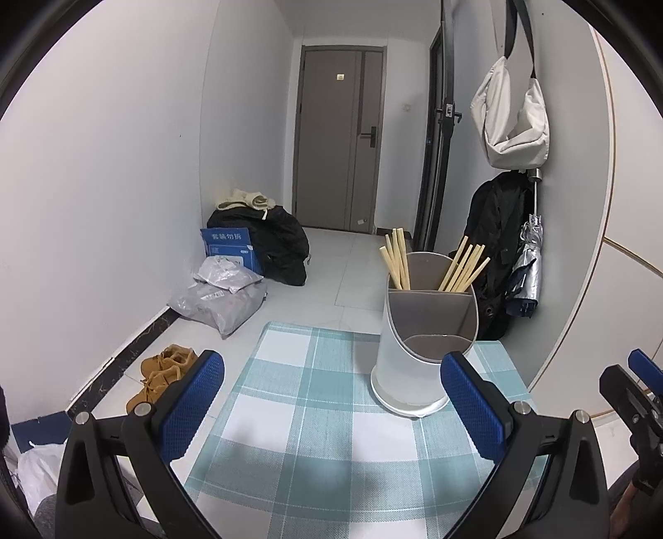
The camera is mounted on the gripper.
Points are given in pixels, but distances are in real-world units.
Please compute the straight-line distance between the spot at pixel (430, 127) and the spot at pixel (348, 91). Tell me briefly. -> Roughly 0.89 metres.
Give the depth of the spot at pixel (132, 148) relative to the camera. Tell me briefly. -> About 0.63 metres.
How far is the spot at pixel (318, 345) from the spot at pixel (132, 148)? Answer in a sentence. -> I'd say 0.97 metres.
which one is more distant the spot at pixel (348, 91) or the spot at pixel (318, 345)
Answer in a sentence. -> The spot at pixel (348, 91) is the more distant one.
